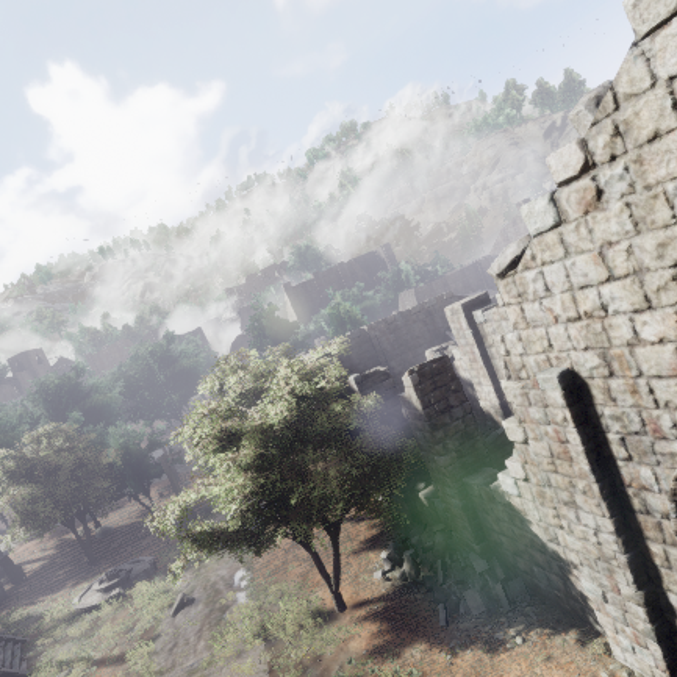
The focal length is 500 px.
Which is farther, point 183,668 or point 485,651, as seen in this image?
point 183,668

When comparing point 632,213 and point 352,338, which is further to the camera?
point 352,338

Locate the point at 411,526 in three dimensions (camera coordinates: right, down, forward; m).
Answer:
(2.70, 6.93, 18.16)

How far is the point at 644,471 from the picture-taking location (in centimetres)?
761

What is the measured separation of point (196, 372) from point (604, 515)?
52835 mm

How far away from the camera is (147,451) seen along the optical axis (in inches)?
1322

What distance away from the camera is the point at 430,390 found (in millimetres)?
13262

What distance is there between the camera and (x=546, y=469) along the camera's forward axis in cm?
921

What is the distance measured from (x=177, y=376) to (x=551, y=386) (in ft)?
173

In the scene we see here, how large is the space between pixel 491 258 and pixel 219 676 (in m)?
54.4

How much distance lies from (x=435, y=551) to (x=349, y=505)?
3796 millimetres

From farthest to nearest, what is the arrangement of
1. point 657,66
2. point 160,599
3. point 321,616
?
point 160,599, point 321,616, point 657,66

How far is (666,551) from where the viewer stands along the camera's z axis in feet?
25.6

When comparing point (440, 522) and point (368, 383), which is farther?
point (368, 383)

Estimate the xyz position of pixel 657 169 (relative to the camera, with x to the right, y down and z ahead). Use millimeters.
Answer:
(3550, -1865, 5737)

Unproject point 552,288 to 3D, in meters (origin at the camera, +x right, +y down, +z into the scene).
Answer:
(3.30, -0.75, 7.83)

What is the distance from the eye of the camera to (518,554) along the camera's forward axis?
1219cm

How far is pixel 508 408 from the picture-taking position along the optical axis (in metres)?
19.3

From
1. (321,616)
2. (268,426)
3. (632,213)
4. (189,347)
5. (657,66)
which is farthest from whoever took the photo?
(189,347)

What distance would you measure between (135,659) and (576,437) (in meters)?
16.9

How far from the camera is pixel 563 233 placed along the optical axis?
7233 mm

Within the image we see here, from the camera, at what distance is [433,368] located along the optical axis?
13.3 m

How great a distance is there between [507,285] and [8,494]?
2930 centimetres
